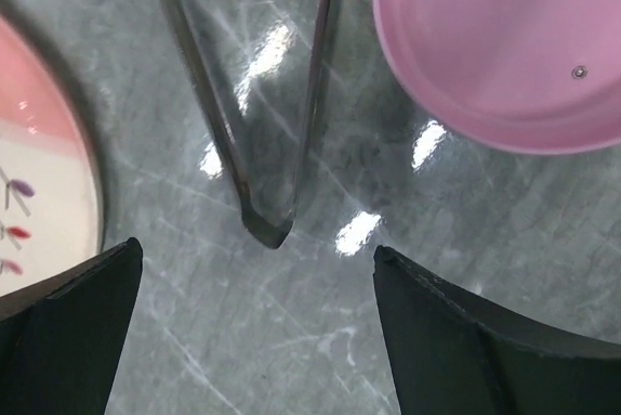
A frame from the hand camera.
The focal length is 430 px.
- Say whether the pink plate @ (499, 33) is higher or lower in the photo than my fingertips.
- higher
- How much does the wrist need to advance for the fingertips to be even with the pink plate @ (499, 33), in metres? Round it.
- 0.06 m
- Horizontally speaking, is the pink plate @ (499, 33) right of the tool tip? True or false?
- true
